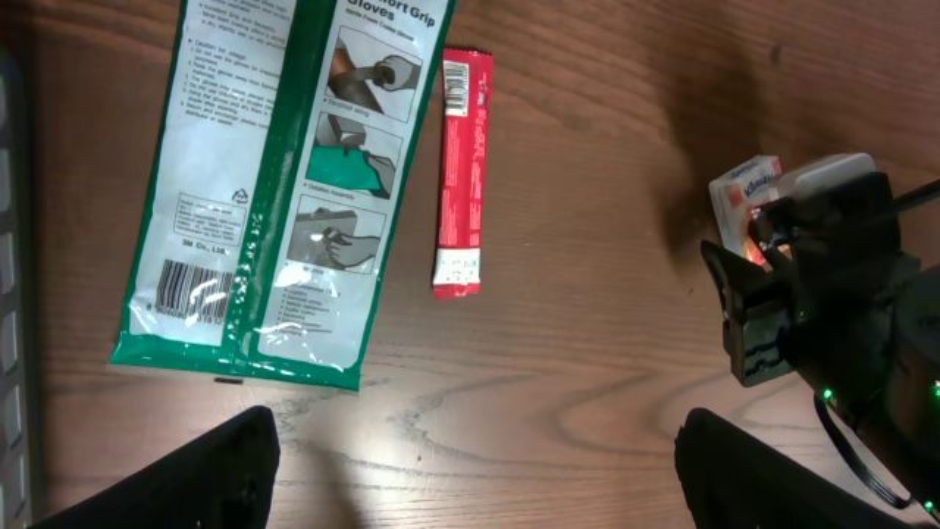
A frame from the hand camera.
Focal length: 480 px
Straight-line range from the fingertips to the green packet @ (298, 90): 230 mm.
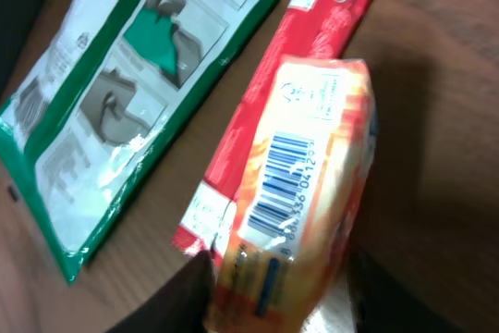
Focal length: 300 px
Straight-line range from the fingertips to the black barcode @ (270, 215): 32 mm.
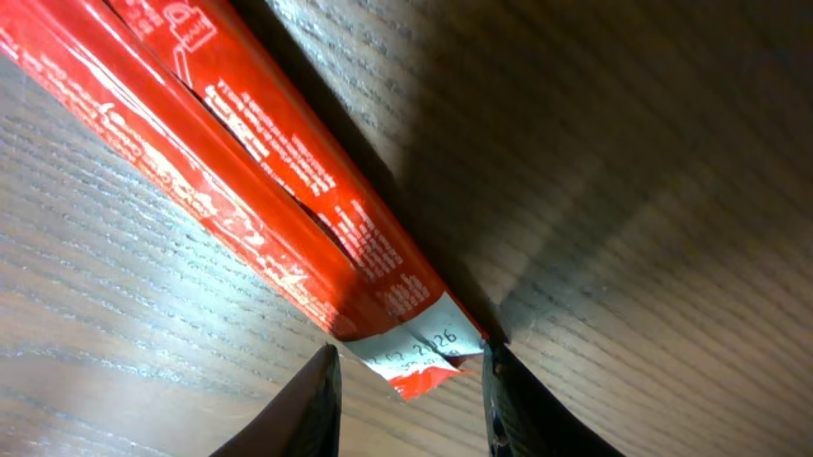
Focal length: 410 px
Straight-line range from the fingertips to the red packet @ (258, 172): 57 mm.
